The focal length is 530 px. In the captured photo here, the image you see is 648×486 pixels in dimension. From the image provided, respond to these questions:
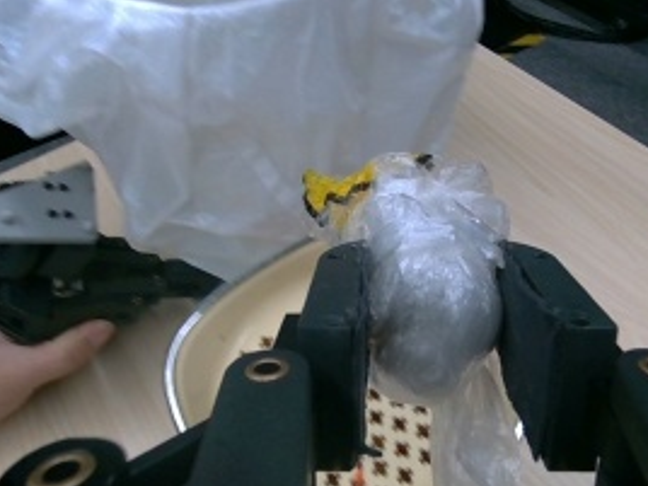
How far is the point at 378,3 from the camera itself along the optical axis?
22.9 cm

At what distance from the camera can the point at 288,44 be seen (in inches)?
8.43

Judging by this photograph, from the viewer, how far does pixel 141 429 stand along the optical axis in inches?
14.11

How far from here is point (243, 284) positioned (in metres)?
0.26

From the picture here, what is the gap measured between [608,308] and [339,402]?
1.173 ft

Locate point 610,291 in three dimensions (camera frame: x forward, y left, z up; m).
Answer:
(0.374, -0.217, -0.037)

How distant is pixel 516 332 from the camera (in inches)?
3.35

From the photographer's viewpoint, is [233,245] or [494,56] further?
[494,56]

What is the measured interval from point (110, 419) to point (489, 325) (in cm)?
34.0

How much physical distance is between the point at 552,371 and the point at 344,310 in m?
0.03

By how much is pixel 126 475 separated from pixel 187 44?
0.590ft

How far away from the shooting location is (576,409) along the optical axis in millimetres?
72

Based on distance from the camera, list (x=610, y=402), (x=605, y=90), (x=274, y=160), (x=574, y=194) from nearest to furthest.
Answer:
(x=610, y=402) < (x=274, y=160) < (x=574, y=194) < (x=605, y=90)

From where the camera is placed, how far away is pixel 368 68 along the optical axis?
0.25m

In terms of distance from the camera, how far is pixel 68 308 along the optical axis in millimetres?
323

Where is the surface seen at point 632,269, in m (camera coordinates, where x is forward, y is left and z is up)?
(0.383, -0.240, -0.021)

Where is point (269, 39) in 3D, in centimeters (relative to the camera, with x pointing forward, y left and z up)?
(21.0, 2.1, 8.0)

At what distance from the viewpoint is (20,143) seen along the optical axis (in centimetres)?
137.2

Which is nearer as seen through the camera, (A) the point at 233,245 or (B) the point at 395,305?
(B) the point at 395,305

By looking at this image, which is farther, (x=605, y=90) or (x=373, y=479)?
(x=605, y=90)

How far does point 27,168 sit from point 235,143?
36.6 centimetres

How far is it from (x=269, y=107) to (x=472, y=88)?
368 mm

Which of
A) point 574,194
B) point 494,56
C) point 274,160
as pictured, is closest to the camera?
point 274,160
